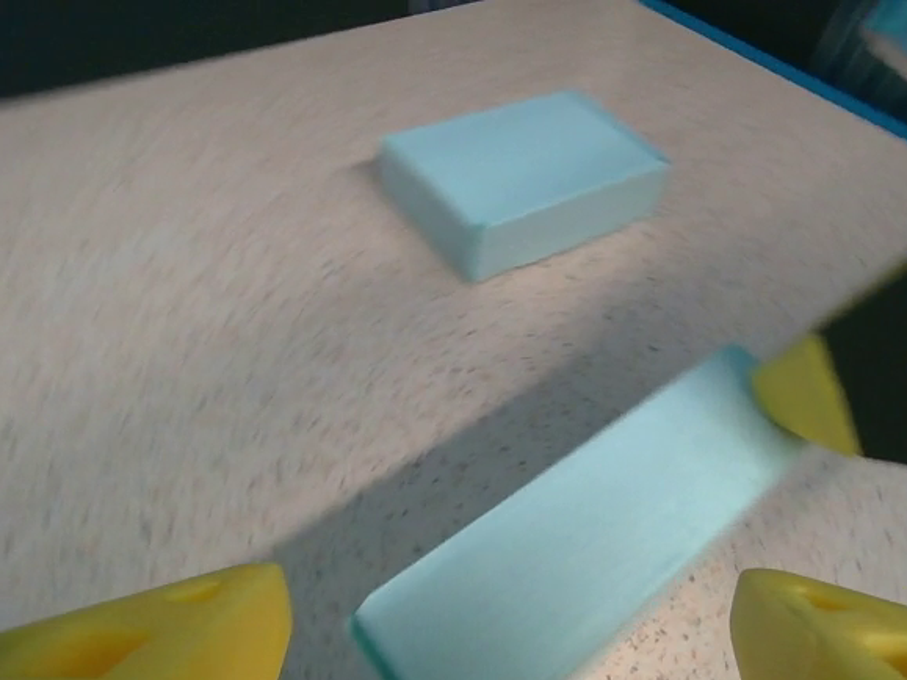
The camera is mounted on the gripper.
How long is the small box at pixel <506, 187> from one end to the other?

16.5 cm

